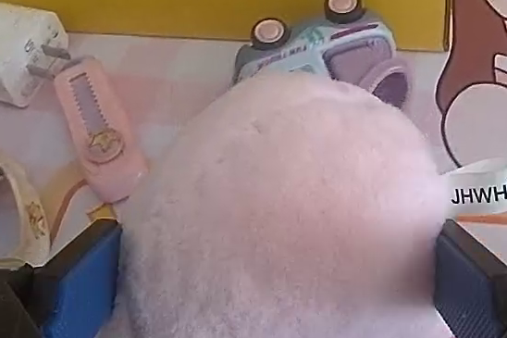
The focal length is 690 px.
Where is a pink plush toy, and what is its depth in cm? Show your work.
Position in the image: (286, 240)
Opposite edges: (122, 248), (433, 248)
Apparent size = 433 − 122 = 311 px
Physical size ≈ 5.9 cm
Depth = focal length × physical size ÷ apparent size = 690 × 5.9 ÷ 311 = 13.1 cm
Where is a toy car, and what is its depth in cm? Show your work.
Position in the image: (327, 50)
Opposite edges: (251, 32), (399, 53)
Apparent size = √((399 − 251)² + (53 − 32)²) = 149 px
Physical size ≈ 5.4 cm
Depth = focal length × physical size ÷ apparent size = 690 × 5.4 ÷ 149 = 25.0 cm
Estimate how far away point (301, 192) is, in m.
0.12
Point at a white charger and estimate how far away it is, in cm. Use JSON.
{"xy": [4, 50], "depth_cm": 29.0}
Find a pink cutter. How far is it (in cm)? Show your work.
Position in the image: (101, 133)
Opposite edges: (72, 142), (130, 119)
Apparent size = √((130 − 72)² + (142 − 119)²) = 62 px
Physical size ≈ 2.5 cm
Depth = focal length × physical size ÷ apparent size = 690 × 2.5 ÷ 62 = 27.8 cm
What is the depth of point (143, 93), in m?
0.30
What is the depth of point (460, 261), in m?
0.11
